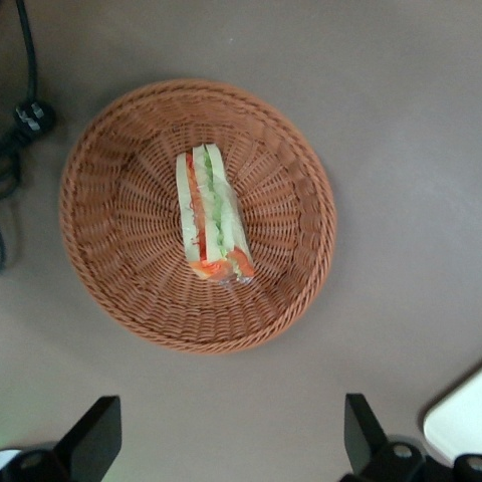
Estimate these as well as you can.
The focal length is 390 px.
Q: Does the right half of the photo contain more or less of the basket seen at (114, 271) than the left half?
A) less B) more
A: A
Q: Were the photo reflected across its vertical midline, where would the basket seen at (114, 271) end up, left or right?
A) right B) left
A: A
